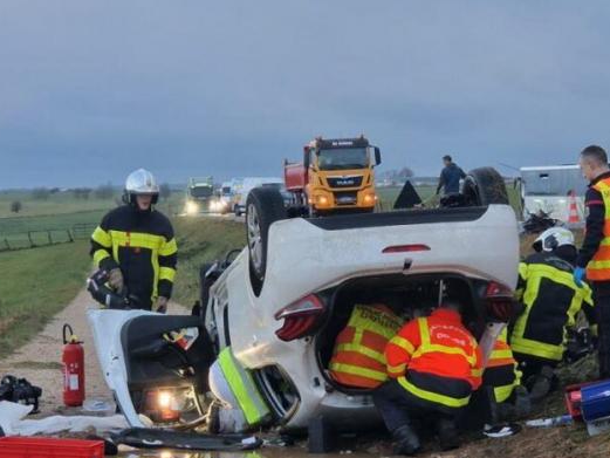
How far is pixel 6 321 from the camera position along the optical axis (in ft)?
63.6

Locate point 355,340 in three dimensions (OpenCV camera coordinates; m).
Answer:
(0.34, 0.76, 6.89)

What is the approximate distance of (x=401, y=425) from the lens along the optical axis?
6.63 meters

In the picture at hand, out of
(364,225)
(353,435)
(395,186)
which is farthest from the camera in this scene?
(395,186)

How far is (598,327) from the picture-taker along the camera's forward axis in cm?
738

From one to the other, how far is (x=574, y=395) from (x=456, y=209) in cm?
139

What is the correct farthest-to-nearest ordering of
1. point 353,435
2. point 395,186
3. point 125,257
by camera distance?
point 395,186, point 125,257, point 353,435

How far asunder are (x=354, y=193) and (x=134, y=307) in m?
21.5

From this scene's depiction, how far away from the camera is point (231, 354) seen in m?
7.64

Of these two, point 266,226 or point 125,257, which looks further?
point 125,257

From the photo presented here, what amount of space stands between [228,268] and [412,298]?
1640mm

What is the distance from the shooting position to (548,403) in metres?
7.57

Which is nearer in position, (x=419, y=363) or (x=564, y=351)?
(x=419, y=363)

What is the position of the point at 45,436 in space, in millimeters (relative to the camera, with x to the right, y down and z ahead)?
(-1921, 1532, 7459)

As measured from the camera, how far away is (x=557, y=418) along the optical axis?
6.61 m

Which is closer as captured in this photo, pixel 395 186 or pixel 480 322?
pixel 480 322

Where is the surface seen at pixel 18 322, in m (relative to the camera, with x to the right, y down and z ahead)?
(-5.45, 1.78, 19.21)

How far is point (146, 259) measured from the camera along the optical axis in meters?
9.28

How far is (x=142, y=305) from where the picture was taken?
9.36m

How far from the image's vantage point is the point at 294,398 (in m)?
7.06

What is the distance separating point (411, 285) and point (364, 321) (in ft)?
1.36

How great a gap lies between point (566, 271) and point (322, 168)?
2264 centimetres

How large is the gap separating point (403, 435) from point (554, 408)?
139cm
